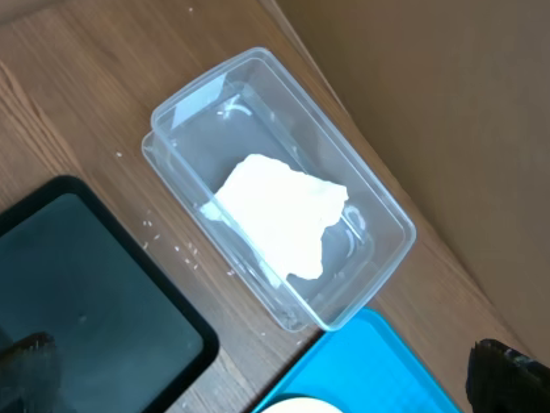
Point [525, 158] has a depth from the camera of 51.8 centimetres.
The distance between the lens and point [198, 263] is 53.7 centimetres.
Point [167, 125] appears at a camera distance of 51.9 centimetres.
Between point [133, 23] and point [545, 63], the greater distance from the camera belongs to point [133, 23].
